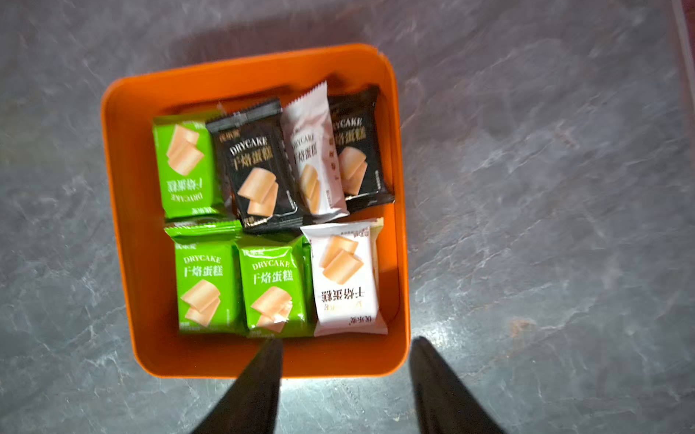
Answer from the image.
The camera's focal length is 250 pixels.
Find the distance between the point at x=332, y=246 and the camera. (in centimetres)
around 17.9 centimetres
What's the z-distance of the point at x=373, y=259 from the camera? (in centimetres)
around 18.6 centimetres
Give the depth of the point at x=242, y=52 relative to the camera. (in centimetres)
around 20.4 centimetres
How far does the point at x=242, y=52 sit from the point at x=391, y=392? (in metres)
around 0.300 metres
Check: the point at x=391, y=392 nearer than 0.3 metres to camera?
yes
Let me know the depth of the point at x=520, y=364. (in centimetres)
around 20.9 centimetres
